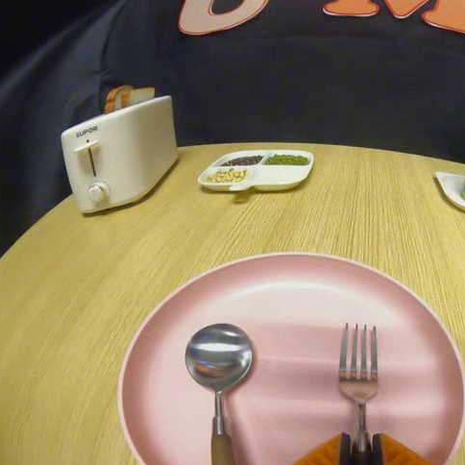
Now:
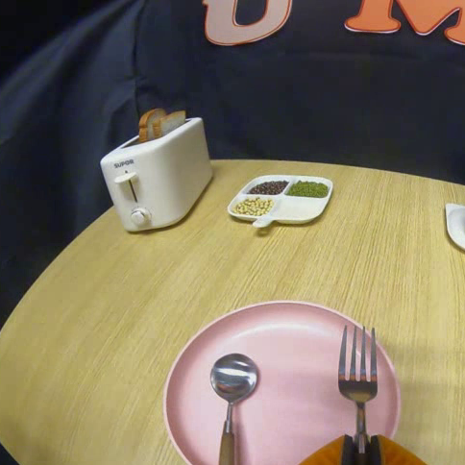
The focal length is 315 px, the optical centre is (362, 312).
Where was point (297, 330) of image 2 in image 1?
[299, 291]
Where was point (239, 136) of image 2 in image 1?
[208, 125]
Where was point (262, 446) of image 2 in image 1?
[275, 449]
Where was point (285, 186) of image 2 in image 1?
[261, 159]
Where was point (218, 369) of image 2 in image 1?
[197, 345]
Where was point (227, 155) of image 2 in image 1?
[195, 143]
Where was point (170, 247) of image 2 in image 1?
[131, 223]
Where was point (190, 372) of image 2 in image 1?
[158, 352]
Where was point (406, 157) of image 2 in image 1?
[381, 135]
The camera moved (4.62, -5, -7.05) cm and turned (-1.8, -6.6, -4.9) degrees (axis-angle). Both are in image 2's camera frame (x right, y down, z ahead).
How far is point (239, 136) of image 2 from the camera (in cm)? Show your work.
Match in image 1: (208, 125)
Lens distortion: too large to triangulate
Depth ~ 65.0 cm
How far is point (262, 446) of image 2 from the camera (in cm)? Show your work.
Match in image 1: (275, 449)
Lens distortion: too large to triangulate
Depth ~ 22.9 cm
